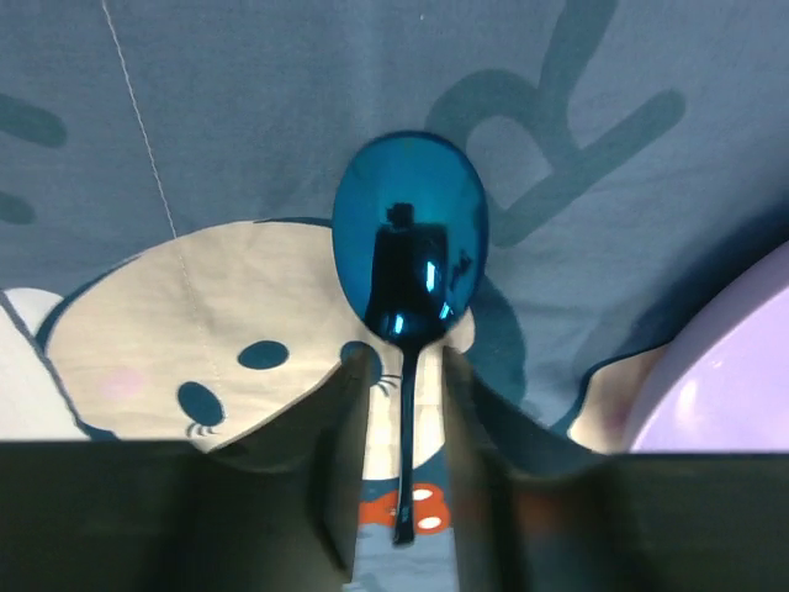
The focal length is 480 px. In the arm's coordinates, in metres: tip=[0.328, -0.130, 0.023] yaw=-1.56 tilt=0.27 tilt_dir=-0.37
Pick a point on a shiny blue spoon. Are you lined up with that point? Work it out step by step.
Shiny blue spoon: pixel (409, 221)
Where the gripper would land: (403, 358)
Error right in the picture: about 0.002 m
Error up in the picture: about 0.051 m
Picture right, in the arm's axes = (cos(yaw), sin(yaw)) = (cos(-1.56), sin(-1.56)) = (0.011, -1.000)
Picture up, in the arm's axes = (-sin(yaw), cos(yaw)) = (1.000, 0.011)
Move = error right * picture right + error up * picture up = 0.002 * (0.011, -1.000) + 0.051 * (1.000, 0.011) = (0.051, -0.001) m
Target = tip + move = (0.328, -0.130) + (0.051, -0.001) = (0.379, -0.131) m
Distance to move = sqrt(0.051^2 + (-0.001)^2) = 0.051 m
Lined up (within 0.02 m)? 0.051 >= 0.02, so no
